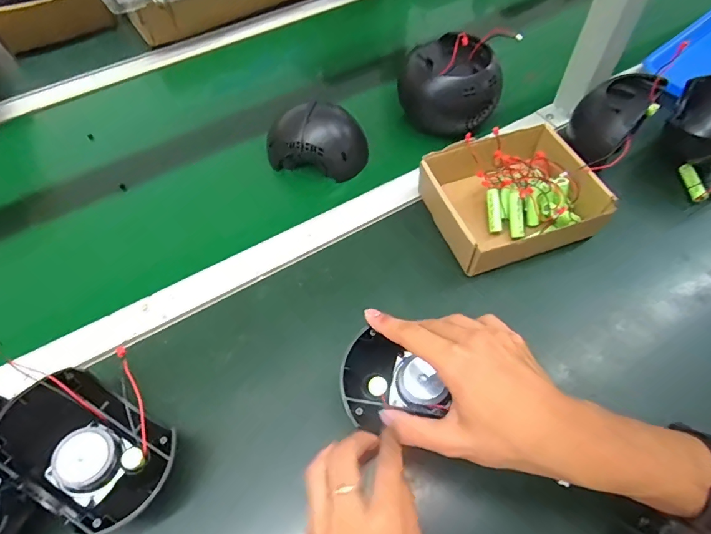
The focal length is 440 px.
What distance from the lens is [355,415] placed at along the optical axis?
342 millimetres

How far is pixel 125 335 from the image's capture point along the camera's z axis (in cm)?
45.2

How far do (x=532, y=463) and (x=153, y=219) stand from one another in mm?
603

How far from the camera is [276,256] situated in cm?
49.7

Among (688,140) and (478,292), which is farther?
(688,140)

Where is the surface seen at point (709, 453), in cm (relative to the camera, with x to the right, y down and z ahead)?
(24.8, 13.0, 30.8)

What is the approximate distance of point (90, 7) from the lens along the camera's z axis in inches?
29.89

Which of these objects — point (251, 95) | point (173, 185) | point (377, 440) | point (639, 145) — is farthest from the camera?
point (251, 95)

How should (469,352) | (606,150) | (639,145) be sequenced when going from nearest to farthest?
(469,352) < (606,150) < (639,145)

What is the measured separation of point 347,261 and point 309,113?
0.202 metres

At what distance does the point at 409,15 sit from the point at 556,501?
84.8 centimetres

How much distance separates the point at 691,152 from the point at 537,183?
22.1 cm

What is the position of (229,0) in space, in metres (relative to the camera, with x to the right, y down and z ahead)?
(-0.211, -0.447, 0.739)

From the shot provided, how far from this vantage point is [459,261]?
0.495m

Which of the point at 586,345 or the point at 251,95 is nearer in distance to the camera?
the point at 586,345

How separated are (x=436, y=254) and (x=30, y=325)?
56.7 cm

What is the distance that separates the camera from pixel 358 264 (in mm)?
496

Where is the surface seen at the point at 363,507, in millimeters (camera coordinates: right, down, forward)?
(5, 158, 290)

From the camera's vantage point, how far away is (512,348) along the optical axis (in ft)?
1.068

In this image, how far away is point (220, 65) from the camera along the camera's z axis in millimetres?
933

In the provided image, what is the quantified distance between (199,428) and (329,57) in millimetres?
792

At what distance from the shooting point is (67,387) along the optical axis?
351mm

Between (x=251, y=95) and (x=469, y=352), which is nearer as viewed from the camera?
(x=469, y=352)
